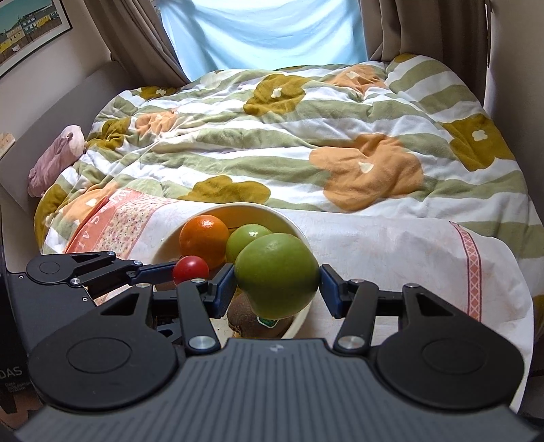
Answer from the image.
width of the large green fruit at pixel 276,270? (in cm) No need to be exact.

4 cm

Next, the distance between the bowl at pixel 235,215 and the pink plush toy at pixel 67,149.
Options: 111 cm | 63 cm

111 cm

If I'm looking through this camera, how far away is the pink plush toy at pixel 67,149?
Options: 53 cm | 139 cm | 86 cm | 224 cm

86 cm

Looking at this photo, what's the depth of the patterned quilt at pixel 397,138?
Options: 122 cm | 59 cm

59 cm

